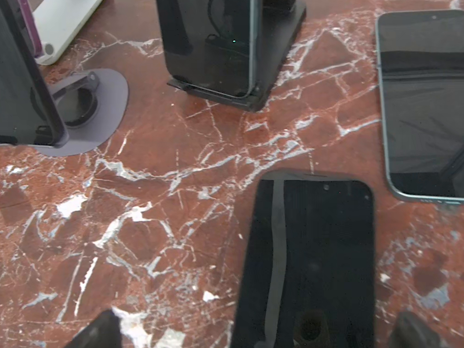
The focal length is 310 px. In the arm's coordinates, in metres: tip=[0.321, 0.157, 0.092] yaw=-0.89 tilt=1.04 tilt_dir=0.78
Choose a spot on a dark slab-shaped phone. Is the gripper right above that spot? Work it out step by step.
Dark slab-shaped phone: pixel (301, 346)
Spot straight below the gripper: (274, 338)
Gap right in the image ≈ 0.014 m
Gap up in the image ≈ -0.004 m
Image right, in the arm's axes = (cos(yaw), sin(yaw)) = (cos(-0.89), sin(-0.89)) = (0.629, -0.777)
Image up, in the arm's axes = (-sin(yaw), cos(yaw)) = (0.777, 0.629)
Move = gap right · image right + gap up · image up = 0.014 · (0.629, -0.777) + (-0.004) · (0.777, 0.629) = (0.006, -0.013) m
New position = tip + move = (0.321, 0.157) + (0.006, -0.013) = (0.327, 0.144) m
Length of the move = √(0.006² + (-0.013)²) = 0.014 m
Lined up (within 0.02 m)? 0.014 < 0.02, so yes
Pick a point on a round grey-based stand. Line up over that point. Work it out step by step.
Round grey-based stand: pixel (89, 135)
Spot straight below the gripper: (274, 338)
Gap right in the image ≈ -0.141 m
Gap up in the image ≈ 0.133 m
Image right, in the arm's axes = (cos(yaw), sin(yaw)) = (cos(-0.89), sin(-0.89)) = (0.629, -0.777)
Image up, in the arm's axes = (-sin(yaw), cos(yaw)) = (0.777, 0.629)
Move = gap right · image right + gap up · image up = -0.141 · (0.629, -0.777) + 0.133 · (0.777, 0.629) = (0.015, 0.193) m
New position = tip + move = (0.321, 0.157) + (0.015, 0.193) = (0.336, 0.350) m
Length of the move = √(0.015² + 0.193²) = 0.194 m
Lined up before moving (within 0.02 m)? 0.194 ≥ 0.02, so no
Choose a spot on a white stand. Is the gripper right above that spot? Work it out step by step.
White stand: pixel (62, 14)
Spot straight below the gripper: (274, 338)
Gap right in the image ≈ -0.204 m
Gap up in the image ≈ 0.272 m
Image right, in the arm's axes = (cos(yaw), sin(yaw)) = (cos(-0.89), sin(-0.89)) = (0.629, -0.777)
Image up, in the arm's axes = (-sin(yaw), cos(yaw)) = (0.777, 0.629)
Move = gap right · image right + gap up · image up = -0.204 · (0.629, -0.777) + 0.272 · (0.777, 0.629) = (0.083, 0.330) m
New position = tip + move = (0.321, 0.157) + (0.083, 0.330) = (0.404, 0.487) m
Length of the move = √(0.083² + 0.330²) = 0.340 m
Lined up (within 0.02 m)? 0.340 ≥ 0.02, so no
